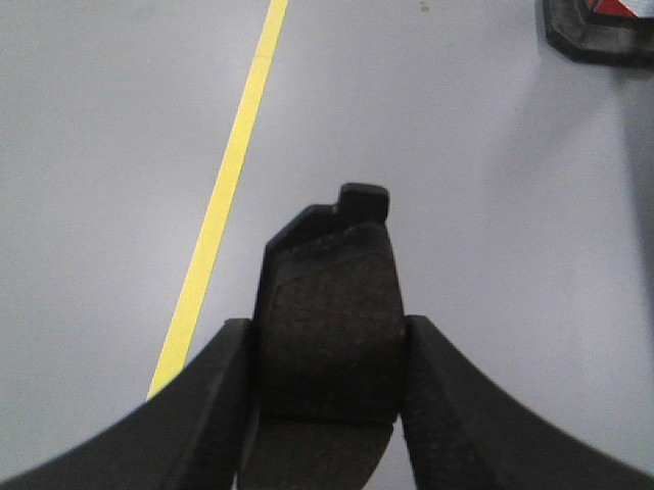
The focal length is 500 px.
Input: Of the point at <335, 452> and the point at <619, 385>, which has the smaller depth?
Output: the point at <335, 452>
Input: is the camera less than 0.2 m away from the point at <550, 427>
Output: yes
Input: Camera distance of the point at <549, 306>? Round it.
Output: 1.17 m
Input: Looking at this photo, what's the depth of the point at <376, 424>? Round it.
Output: 0.12 m
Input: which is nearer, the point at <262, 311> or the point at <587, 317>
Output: the point at <262, 311>
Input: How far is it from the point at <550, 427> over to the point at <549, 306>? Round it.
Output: 1.20 m
